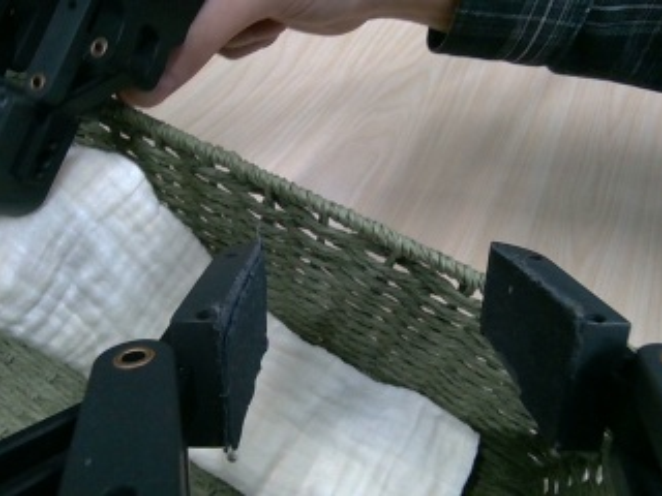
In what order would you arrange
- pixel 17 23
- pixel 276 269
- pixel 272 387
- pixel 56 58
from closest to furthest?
pixel 56 58 → pixel 17 23 → pixel 276 269 → pixel 272 387

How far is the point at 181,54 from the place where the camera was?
0.511 ft

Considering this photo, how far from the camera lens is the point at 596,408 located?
73 mm

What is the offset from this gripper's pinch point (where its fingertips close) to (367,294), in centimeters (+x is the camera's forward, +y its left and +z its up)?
(7.2, -0.4, -1.2)

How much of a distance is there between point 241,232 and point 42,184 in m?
0.077

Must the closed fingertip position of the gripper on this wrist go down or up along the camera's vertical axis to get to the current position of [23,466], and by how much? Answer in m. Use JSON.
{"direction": "down", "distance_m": 0.020}

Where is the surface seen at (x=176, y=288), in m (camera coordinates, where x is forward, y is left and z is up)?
(0.200, 0.068, -0.018)

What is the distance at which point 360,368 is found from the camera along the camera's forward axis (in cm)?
23.6

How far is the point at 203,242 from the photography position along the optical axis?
221 millimetres

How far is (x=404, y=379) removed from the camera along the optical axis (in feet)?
0.730

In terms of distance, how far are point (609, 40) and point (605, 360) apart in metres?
0.233

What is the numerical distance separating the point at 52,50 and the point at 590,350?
0.153m

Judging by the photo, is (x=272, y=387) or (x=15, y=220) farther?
(x=272, y=387)

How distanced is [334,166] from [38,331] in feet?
0.738

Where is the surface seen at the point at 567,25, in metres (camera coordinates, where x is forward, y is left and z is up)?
(0.228, -0.122, 0.115)

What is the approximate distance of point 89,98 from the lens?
139mm

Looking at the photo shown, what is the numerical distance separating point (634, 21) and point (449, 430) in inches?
9.03

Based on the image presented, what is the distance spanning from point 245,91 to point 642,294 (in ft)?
1.099

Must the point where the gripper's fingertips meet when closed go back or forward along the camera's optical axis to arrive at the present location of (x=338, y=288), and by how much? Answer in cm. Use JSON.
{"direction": "forward", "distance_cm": 8.0}

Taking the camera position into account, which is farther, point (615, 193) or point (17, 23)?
point (615, 193)

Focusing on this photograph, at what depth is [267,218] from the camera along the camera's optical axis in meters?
0.182

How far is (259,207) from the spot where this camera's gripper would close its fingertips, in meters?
0.081

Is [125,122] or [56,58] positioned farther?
[125,122]

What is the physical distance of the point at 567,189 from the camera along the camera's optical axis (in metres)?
0.347

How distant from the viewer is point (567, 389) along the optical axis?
0.237ft

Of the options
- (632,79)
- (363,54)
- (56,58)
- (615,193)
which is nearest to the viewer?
(56,58)

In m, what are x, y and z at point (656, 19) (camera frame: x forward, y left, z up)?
(0.226, -0.167, 0.117)
